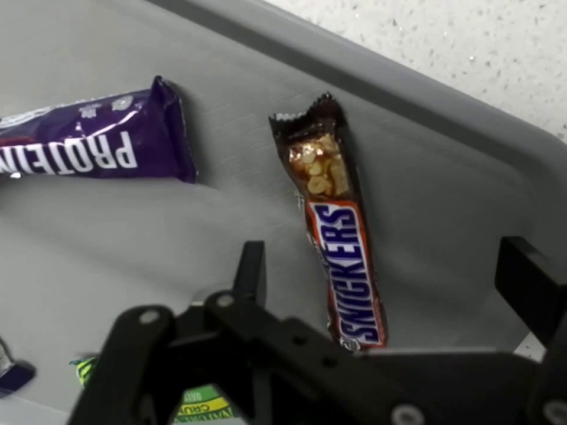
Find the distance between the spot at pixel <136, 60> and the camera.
0.195 m

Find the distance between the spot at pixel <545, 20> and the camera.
0.175 m

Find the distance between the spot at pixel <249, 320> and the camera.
0.103 m

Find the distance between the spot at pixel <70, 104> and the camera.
0.199 m

